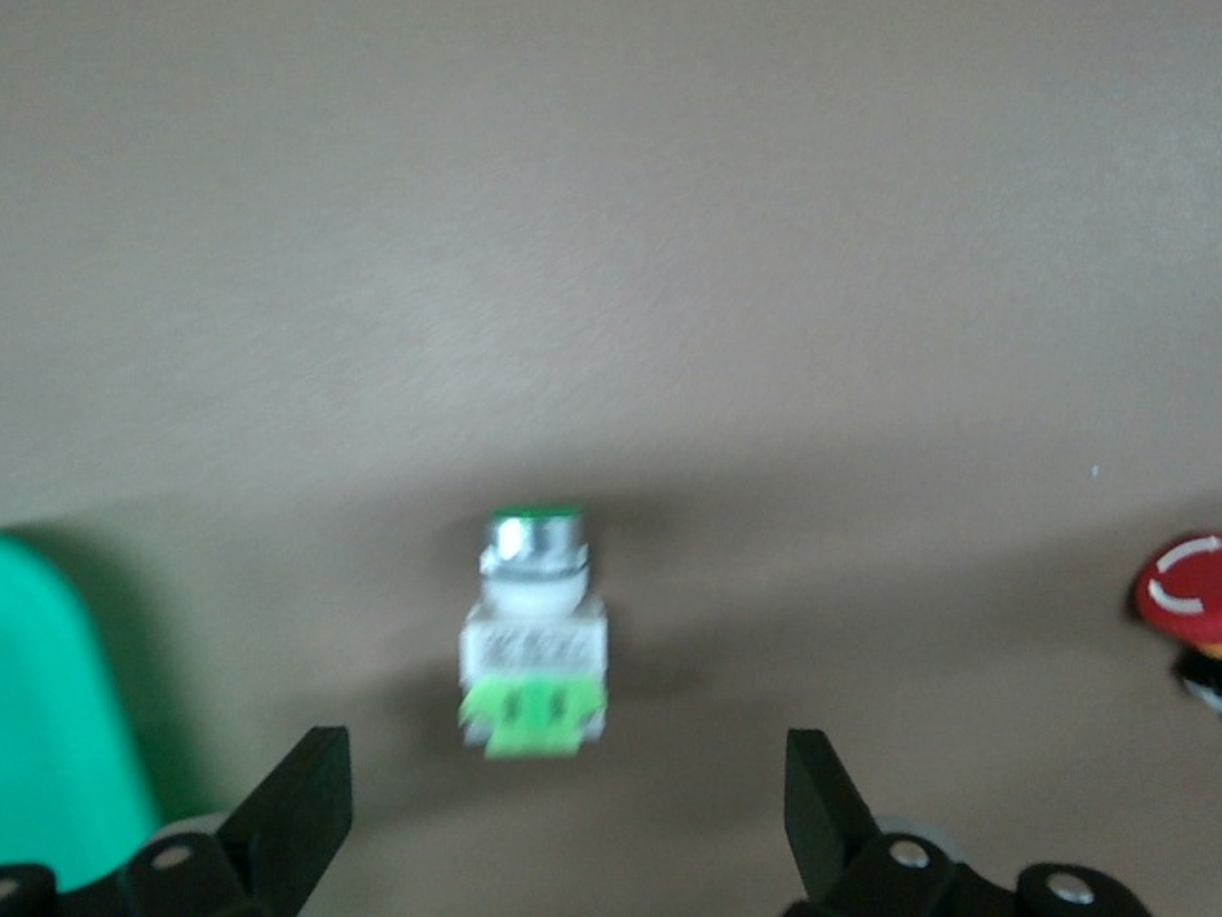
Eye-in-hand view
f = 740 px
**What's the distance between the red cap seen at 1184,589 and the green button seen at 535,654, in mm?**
Around 186 mm, point to point.

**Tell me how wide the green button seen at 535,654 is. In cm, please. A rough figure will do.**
Looks like 4 cm.

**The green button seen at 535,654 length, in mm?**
61 mm.

